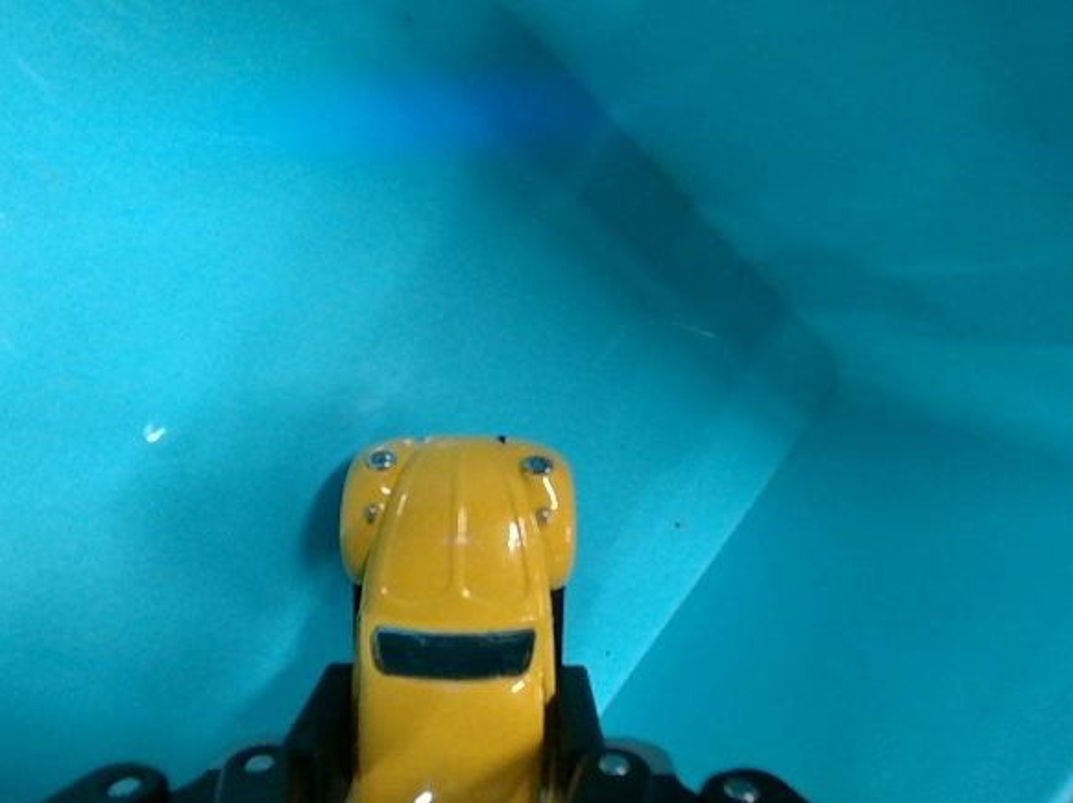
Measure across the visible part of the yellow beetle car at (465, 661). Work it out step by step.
True span: about 3.9 cm
Endpoints: (355, 661), (558, 661)
Apparent span = 558 - 355 = 203 px
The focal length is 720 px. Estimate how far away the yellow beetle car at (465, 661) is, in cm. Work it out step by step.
Distance from the camera = focal length * true span / apparent span = 720 * 3.9 / 203 = 13.8 cm
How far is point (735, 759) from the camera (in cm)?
19.4
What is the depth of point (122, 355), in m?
0.145
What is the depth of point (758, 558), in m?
0.219
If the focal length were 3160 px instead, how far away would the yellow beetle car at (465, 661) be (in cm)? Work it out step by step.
Distance from the camera = focal length * true span / apparent span = 3160 * 3.9 / 203 = 60.7 cm
